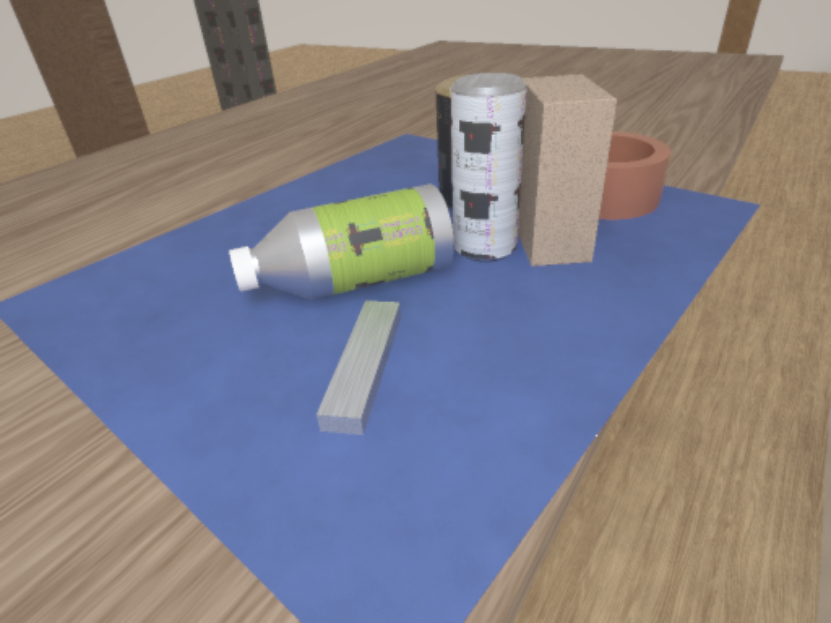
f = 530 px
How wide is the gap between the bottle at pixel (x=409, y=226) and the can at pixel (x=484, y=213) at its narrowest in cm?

1.8 cm.

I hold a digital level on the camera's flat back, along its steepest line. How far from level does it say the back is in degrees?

55 degrees.

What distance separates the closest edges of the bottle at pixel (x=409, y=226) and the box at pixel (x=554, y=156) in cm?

6.4 cm.

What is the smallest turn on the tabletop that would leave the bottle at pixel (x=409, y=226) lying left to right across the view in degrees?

21 degrees.

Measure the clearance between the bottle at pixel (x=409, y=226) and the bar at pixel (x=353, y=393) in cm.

1.8 cm.

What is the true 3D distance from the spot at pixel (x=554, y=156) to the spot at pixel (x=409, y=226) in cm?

11.2 cm.

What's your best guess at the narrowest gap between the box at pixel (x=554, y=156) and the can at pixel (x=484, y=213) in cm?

0.5 cm.

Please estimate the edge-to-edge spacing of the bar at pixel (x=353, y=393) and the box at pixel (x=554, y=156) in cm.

11.9 cm.

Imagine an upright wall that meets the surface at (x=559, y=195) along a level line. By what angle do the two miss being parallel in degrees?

0 degrees.

